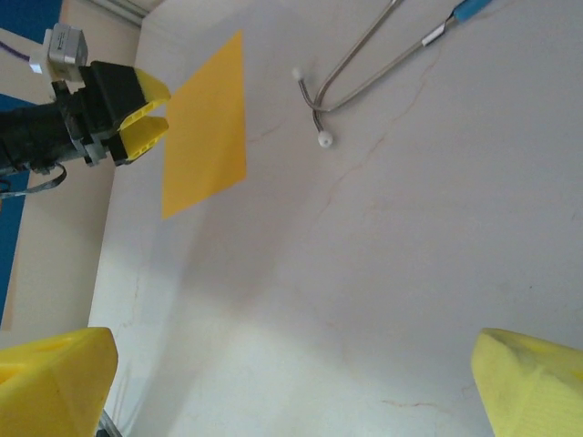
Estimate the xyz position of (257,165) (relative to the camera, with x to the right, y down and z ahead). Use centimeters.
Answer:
(-3.3, -5.5, 37.1)

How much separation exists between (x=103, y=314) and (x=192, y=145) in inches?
14.60

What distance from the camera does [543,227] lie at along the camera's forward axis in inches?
7.32

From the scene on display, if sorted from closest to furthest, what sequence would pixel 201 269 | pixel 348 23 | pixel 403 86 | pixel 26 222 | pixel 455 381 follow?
pixel 455 381, pixel 403 86, pixel 348 23, pixel 201 269, pixel 26 222

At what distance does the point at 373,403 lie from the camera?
0.240m

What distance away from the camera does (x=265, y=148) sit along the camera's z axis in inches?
14.34

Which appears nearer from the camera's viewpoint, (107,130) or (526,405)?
(526,405)

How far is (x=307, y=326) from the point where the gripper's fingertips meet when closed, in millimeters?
205

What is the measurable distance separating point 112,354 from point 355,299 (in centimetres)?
19.4

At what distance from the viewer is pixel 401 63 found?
262 mm

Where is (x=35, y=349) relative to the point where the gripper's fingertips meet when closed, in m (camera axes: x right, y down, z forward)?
(-0.057, -0.005, -0.016)

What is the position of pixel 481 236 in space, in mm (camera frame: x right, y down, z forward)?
(112, 10, 207)

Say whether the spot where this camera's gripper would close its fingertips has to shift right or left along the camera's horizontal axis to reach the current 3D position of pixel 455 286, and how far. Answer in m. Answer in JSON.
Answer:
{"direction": "right", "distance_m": 0.098}

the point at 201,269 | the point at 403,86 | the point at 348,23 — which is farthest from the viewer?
the point at 201,269

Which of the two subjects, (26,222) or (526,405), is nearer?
(526,405)

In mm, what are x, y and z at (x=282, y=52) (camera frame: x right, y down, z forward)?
(-7, -171, 366)

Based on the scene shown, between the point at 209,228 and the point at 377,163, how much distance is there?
0.229 meters

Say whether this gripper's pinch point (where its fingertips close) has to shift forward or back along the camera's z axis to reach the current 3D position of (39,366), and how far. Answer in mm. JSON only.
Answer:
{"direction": "back", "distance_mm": 24}

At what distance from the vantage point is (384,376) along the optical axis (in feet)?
0.777

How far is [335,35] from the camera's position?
1.033 feet

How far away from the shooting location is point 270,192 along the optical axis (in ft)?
1.147

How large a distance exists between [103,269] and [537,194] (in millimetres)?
689

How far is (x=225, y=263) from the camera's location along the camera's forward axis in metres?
0.386

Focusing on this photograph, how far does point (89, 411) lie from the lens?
0.084 metres

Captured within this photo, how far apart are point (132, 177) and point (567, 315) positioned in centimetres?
62.4

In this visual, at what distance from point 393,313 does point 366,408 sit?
2.69 inches

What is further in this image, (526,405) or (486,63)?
(486,63)
